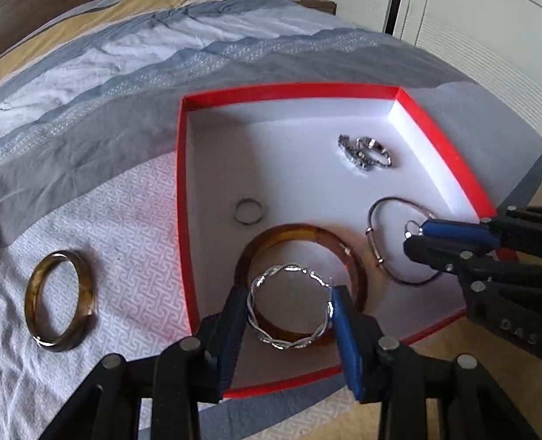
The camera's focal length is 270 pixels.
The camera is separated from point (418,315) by 0.14 m.
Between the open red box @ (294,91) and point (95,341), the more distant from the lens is the open red box @ (294,91).
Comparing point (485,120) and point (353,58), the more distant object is point (353,58).
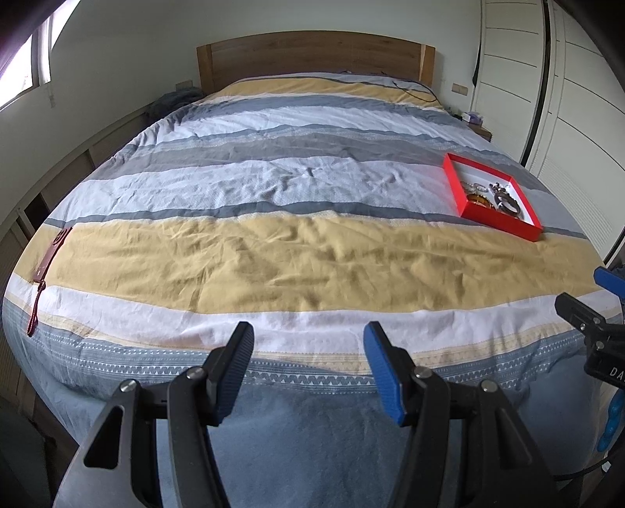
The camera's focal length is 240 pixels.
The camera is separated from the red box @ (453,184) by 0.40 m.
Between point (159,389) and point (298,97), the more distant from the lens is point (298,97).
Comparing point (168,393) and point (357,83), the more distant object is point (357,83).
